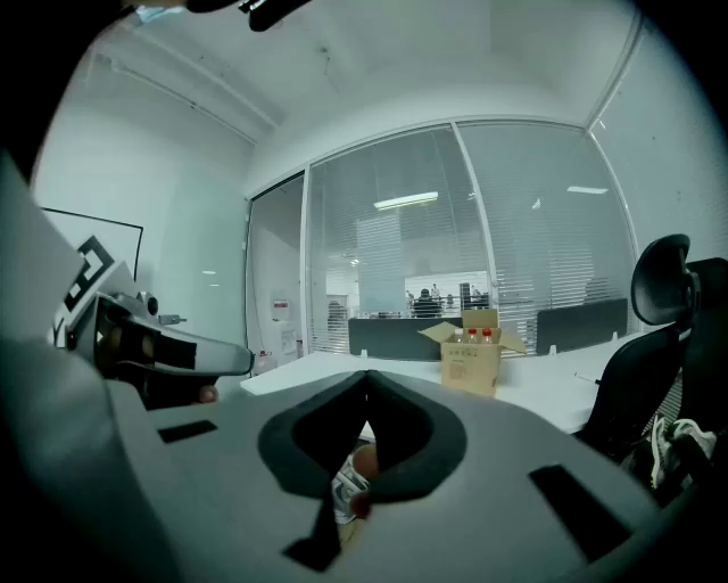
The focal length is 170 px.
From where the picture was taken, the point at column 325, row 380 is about 0.095 meters away.
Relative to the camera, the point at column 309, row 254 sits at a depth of 1.302 meters.
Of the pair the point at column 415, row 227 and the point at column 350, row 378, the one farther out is the point at column 415, row 227.
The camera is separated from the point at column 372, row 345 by 1.024 meters.
